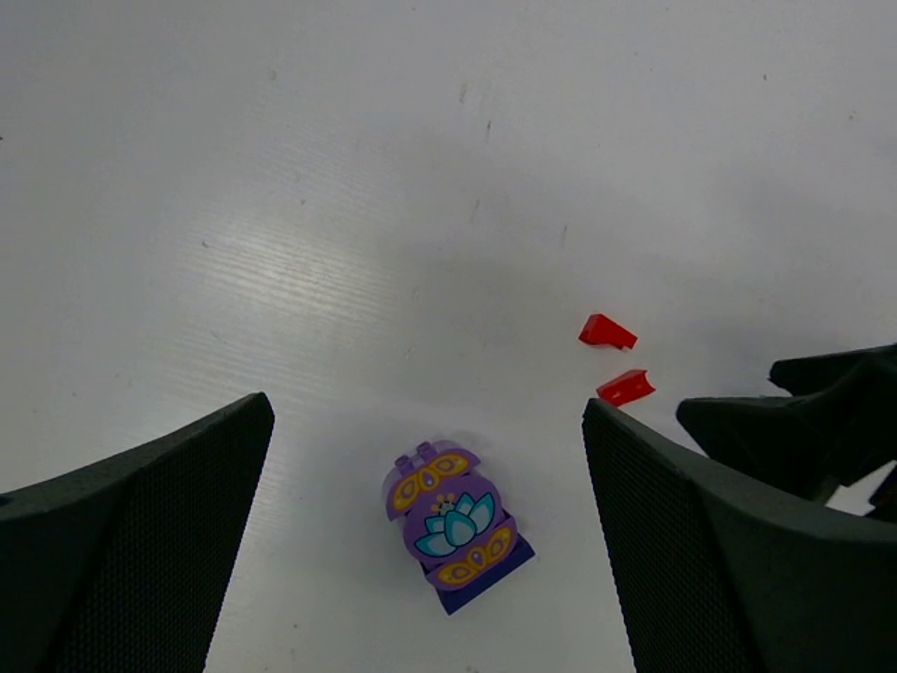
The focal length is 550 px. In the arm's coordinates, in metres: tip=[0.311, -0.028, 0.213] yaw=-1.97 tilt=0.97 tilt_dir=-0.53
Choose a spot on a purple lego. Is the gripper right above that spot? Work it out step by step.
Purple lego: pixel (466, 543)
Spot straight below the gripper: (375, 391)
Offset right in the image ≈ 0.054 m
Offset up in the image ≈ -0.089 m
Image right, in the arm's axes = (cos(yaw), sin(yaw)) = (cos(-1.97), sin(-1.97)) = (-0.389, -0.921)
Image up, in the arm's axes = (-sin(yaw), cos(yaw)) = (0.921, -0.389)
Move = offset right × image right + offset up × image up = 0.054 × (-0.389, -0.921) + (-0.089) × (0.921, -0.389) = (-0.103, -0.015) m
Target = tip + move = (0.311, -0.028) + (-0.103, -0.015) = (0.208, -0.043) m
Distance to move = √((-0.103)² + (-0.015)²) = 0.104 m
Lined up (within 0.02 m)? 0.104 ≥ 0.02, so no
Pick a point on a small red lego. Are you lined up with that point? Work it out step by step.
Small red lego: pixel (599, 332)
Spot straight below the gripper: (375, 391)
Offset right in the image ≈ 0.146 m
Offset up in the image ≈ 0.041 m
Image right, in the arm's axes = (cos(yaw), sin(yaw)) = (cos(-1.97), sin(-1.97)) = (-0.389, -0.921)
Image up, in the arm's axes = (-sin(yaw), cos(yaw)) = (0.921, -0.389)
Move = offset right × image right + offset up × image up = 0.146 × (-0.389, -0.921) + 0.041 × (0.921, -0.389) = (-0.019, -0.150) m
Target = tip + move = (0.311, -0.028) + (-0.019, -0.150) = (0.292, -0.178) m
Distance to move = √((-0.019)² + (-0.150)²) = 0.151 m
Lined up (within 0.02 m)? 0.151 ≥ 0.02, so no
